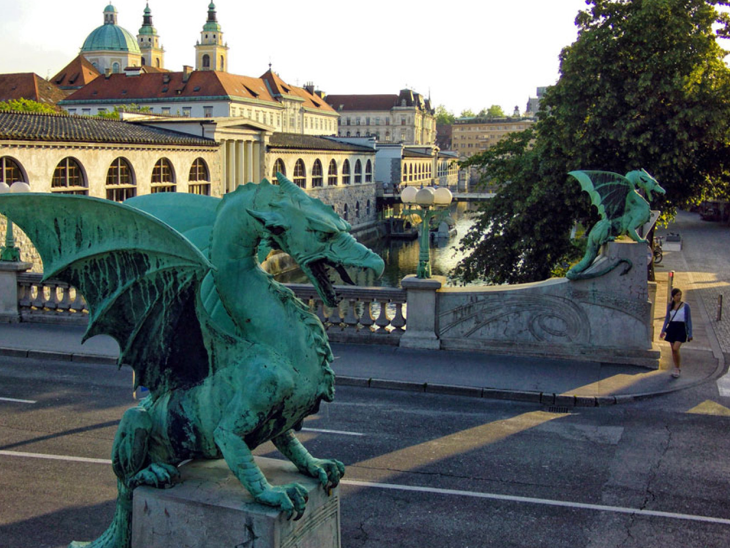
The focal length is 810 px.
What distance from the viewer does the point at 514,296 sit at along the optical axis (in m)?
15.4

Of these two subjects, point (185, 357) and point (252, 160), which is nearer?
point (185, 357)

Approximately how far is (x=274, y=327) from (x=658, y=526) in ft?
19.3

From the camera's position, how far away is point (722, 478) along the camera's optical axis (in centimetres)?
979

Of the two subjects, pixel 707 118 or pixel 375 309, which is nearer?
pixel 707 118

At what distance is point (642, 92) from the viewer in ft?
81.2

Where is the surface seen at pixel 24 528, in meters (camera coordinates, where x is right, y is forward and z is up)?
(-3.31, 7.72, -2.48)

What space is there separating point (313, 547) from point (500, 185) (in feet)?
92.0

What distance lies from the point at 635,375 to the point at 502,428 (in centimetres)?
414

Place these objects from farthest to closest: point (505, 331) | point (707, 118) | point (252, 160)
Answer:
point (252, 160), point (707, 118), point (505, 331)

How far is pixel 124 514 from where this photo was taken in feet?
15.0

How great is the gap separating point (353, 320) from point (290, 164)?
180 feet

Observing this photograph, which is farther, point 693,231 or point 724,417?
point 693,231

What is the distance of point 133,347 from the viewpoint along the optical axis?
4.63m

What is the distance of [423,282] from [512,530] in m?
7.89

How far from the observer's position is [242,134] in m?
57.9

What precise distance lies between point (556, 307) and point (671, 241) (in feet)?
125

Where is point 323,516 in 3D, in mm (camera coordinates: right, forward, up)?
(-230, 4522, -1353)

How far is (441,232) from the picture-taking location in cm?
7984

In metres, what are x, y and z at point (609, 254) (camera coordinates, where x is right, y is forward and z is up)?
(4.44, 15.07, 0.36)

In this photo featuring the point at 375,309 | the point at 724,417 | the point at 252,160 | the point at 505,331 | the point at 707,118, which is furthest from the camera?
the point at 252,160

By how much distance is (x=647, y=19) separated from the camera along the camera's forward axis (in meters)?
24.6

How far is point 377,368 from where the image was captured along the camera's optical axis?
14555 millimetres
